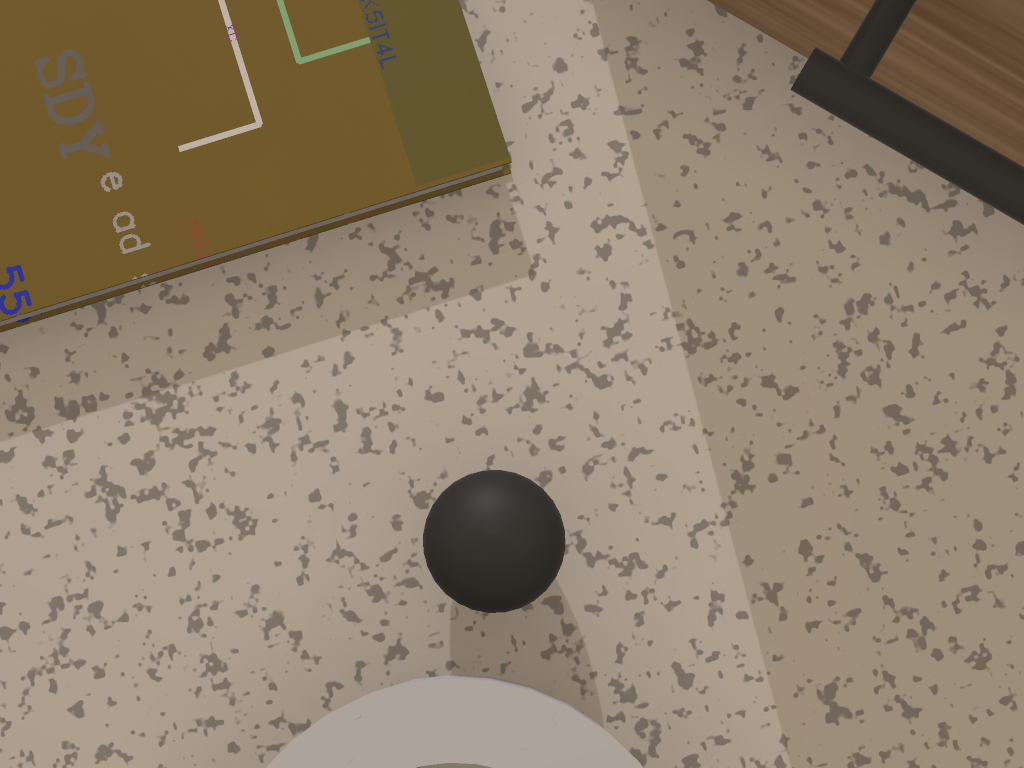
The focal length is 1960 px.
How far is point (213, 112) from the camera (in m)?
0.51
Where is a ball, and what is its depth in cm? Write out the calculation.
Location: (494, 541)
Opposite edges: (494, 470), (494, 612)
Size in pixels = 612 - 470 = 142 px
Physical size ≈ 3.5 cm
Depth = focal length × physical size / size in pixels = 1960 × 3.5 / 142 = 48.3 cm
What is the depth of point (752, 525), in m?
0.51
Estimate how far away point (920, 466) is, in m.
0.51
